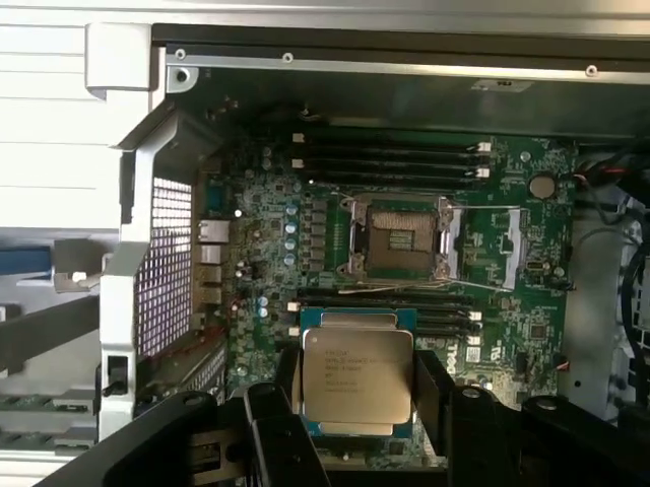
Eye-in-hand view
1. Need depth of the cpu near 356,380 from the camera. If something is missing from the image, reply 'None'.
Close to 13.7 cm.
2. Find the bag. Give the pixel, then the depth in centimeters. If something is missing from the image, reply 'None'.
None
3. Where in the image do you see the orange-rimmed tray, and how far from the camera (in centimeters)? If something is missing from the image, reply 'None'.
None
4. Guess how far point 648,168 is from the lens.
I'd estimate 32.3 cm.
